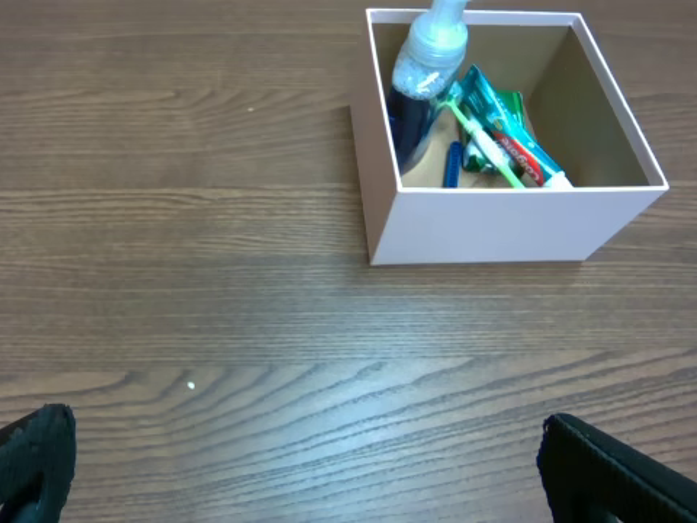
Input: Of the spot at pixel 116,163 and the spot at pixel 385,220, which has the smaller depth?
Output: The spot at pixel 385,220
Input: What's the distance from my viewpoint to the spot at pixel 135,286?
Output: ~14 in
Input: For this image, determine the depth of the spot at pixel 308,161.
Output: ~17 in
Input: depth check: the spot at pixel 549,252 beyond the spot at pixel 344,60?
Output: No
